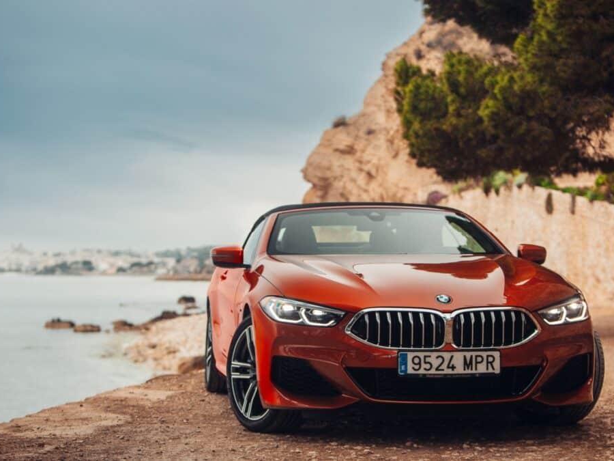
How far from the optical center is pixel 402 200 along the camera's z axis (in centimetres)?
6095

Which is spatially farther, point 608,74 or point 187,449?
point 608,74

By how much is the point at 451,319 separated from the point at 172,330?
3571 centimetres

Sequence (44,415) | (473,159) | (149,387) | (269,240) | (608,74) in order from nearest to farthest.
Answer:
1. (269,240)
2. (44,415)
3. (149,387)
4. (608,74)
5. (473,159)

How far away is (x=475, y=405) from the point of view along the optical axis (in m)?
5.45

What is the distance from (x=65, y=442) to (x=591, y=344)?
343cm

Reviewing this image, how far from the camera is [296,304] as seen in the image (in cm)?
546

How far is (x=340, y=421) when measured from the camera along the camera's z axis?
662cm

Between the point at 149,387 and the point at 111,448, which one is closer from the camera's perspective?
the point at 111,448

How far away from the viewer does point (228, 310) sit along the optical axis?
701cm

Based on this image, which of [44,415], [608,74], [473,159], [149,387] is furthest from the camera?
[473,159]

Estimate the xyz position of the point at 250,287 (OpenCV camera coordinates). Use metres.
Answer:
(-0.37, 0.37, 6.10)

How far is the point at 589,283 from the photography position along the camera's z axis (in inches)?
1027

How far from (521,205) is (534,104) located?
12188mm

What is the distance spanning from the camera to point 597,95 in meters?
15.9

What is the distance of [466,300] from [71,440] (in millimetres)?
2834

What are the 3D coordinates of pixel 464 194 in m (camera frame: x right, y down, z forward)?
(5.80, -1.31, 34.45)

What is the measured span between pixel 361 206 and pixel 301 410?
6.75 feet

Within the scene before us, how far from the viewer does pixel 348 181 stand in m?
65.9

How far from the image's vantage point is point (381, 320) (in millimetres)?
5286

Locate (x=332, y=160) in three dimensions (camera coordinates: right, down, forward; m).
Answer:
(1.85, -5.02, 67.49)

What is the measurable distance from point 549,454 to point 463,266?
1.35m

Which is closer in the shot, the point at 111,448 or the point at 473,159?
the point at 111,448
